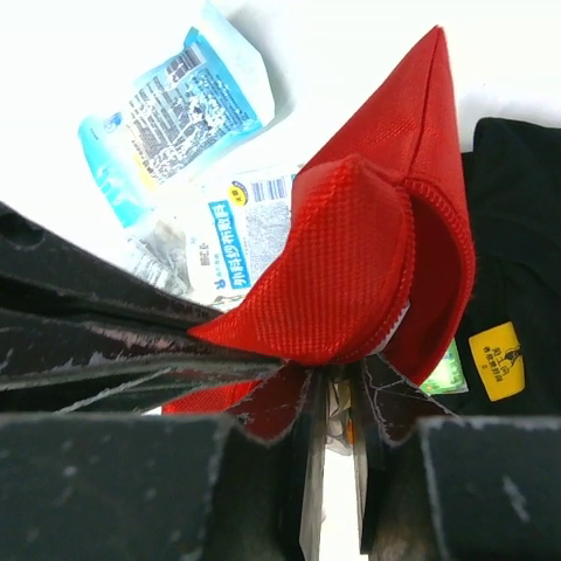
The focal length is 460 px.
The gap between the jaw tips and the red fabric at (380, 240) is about 7 cm.
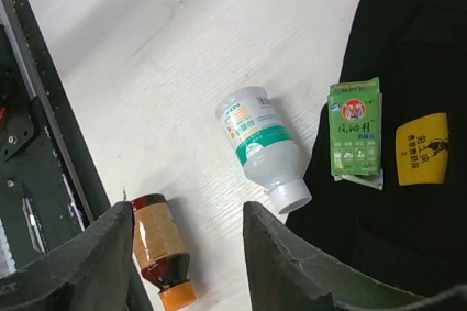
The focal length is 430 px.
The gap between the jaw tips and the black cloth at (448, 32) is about 23 cm.
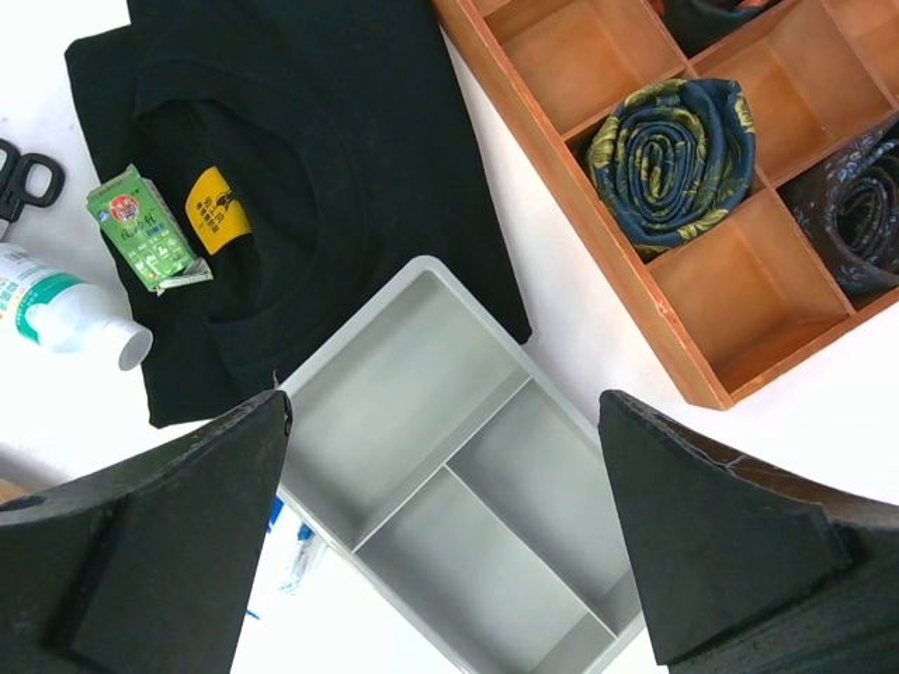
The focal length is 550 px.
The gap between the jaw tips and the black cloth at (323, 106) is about 24 cm.
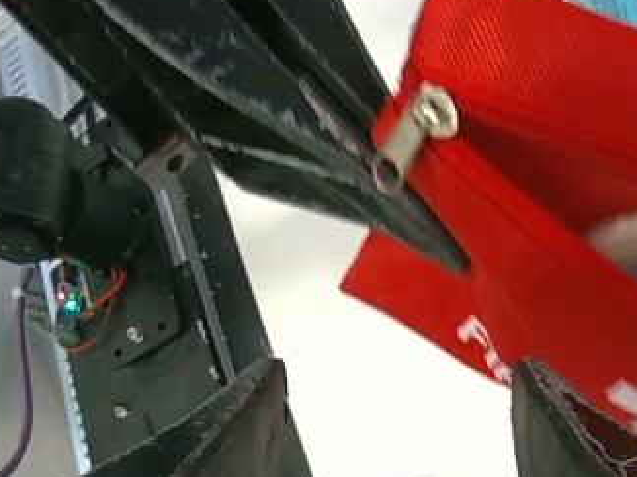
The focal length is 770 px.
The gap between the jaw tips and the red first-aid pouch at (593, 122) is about 6 cm.
